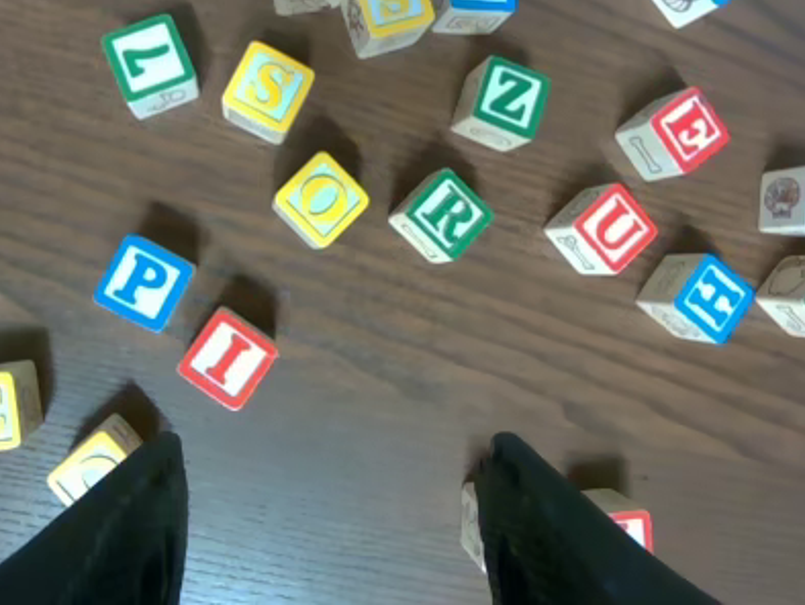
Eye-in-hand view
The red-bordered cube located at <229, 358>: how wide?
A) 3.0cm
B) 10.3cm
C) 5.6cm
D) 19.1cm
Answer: A)
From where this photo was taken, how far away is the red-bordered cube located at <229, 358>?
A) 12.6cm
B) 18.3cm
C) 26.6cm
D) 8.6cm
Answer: C)
